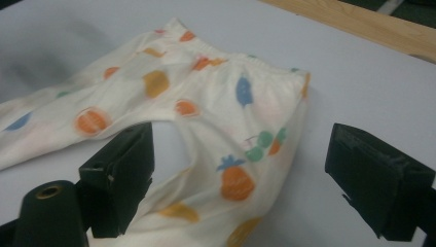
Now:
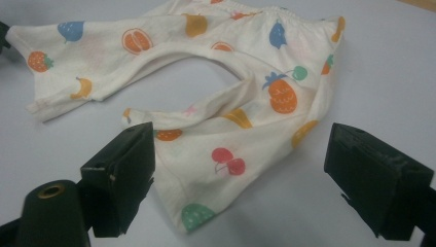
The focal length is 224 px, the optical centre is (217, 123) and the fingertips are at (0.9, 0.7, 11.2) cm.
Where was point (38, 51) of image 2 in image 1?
out of view
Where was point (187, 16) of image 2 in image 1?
[145, 78]
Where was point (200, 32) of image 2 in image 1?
[161, 90]
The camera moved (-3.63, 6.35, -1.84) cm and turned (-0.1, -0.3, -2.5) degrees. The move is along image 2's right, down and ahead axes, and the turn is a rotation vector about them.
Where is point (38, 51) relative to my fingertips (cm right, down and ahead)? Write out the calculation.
Match in image 1: out of view, so can't triangulate
Estimated depth ~ 23.5 cm
Right of the camera ~ -19.0 cm
Down from the camera ~ -7.5 cm
Offset = (right, down, depth) - fingertips = (-19.0, -7.5, 23.5) - (0.9, 0.7, 11.2) = (-19.9, -8.2, 12.3) cm
If I closed now, would that point be between the fingertips? no
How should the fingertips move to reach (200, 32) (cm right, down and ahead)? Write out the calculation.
Match in image 1: (161, 90)
Lens distortion: small
Without the rotation = (161, 90) rotated by (0.1, 0.3, 2.5) degrees = (164, 87)
Parallax in y = 87 - 32 = 55 px
Pixels from centre = 87 - 123 = -36 px
Depth = (focal length * move down - pixels from centre * move ahead) / parallax = (224 * 6.35 - (-36) * (-1.84)) / 55 = (1422.4 - 66.24) / 55 = 1356.16 / 55 = 24.7 cm
Right of the camera = (x - centre x) * depth / focal length = (200 - 217) * 24.7 / 224 = -1.9 cm
Down from the camera = (y - centre y) * depth / focal length = (32 - 123) * 24.7 / 224 = -10.0 cm
Offset = (right, down, depth) - fingertips = (-1.9, -10.0, 24.7) - (0.9, 0.7, 11.2) = (-2.8, -10.7, 13.5) cm
If I closed now, would that point be between the fingertips? no
